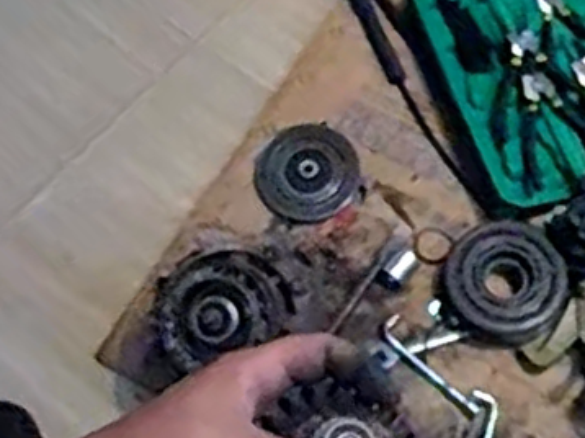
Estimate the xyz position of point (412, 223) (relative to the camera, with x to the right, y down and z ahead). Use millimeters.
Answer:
(120, 4, 971)

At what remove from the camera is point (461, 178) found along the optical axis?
1.00m

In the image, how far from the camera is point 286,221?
0.99 m

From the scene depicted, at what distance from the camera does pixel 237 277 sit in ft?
2.50

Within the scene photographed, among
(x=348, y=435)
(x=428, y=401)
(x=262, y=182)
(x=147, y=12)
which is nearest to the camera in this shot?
(x=348, y=435)

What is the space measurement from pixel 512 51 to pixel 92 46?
559mm

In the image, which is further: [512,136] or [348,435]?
[512,136]

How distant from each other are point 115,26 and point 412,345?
610 mm

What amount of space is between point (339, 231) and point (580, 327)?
253mm

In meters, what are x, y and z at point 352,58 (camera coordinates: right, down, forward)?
(0.066, -0.179, 1.073)

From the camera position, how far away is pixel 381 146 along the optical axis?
1.02 m

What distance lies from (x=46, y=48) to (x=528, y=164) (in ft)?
2.17

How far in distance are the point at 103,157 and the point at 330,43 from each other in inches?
10.86

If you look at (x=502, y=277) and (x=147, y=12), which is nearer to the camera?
(x=502, y=277)

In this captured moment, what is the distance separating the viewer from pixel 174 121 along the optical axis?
1.04 m

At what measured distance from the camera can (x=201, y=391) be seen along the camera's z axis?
1.408 ft

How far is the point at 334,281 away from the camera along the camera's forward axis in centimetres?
95.7

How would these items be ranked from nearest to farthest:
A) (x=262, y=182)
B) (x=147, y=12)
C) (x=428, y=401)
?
(x=428, y=401) < (x=262, y=182) < (x=147, y=12)

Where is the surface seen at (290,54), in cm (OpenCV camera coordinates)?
(-0.3, -18.2, 107.4)

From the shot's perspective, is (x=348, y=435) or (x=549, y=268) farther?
(x=549, y=268)

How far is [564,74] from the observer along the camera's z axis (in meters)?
1.03

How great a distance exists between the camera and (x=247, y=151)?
3.353 feet

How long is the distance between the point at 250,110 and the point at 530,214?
1.033 feet
